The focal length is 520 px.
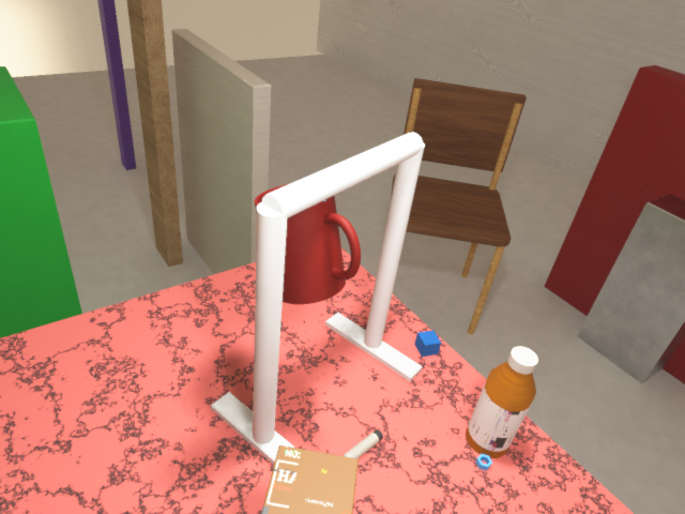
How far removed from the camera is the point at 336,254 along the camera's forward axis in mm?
533

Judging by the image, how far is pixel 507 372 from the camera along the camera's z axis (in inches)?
23.31

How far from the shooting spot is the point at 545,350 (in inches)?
81.48

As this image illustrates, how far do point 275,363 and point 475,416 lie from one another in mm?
269

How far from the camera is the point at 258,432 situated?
606mm

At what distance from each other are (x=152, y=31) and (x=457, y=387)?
1.525m

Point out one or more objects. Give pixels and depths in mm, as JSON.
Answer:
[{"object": "block", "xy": [427, 343], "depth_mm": 767}, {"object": "bottle", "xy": [503, 404], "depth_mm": 597}, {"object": "marker", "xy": [365, 444], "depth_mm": 632}]

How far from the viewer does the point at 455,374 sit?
76.1cm

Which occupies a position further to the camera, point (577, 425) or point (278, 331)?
point (577, 425)

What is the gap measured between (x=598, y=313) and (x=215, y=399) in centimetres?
180.4

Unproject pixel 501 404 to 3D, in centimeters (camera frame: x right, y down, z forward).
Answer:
(18.3, 16.9, 59.8)

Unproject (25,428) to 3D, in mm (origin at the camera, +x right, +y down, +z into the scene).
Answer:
(-374, 203, 613)

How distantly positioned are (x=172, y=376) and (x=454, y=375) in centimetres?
39.6

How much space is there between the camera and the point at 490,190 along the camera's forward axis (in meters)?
2.137

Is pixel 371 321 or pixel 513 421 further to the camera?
pixel 371 321

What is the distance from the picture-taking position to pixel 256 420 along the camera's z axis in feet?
1.956

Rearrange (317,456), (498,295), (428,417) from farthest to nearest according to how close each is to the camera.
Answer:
(498,295) > (428,417) > (317,456)

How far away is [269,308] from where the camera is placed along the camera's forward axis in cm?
49.4
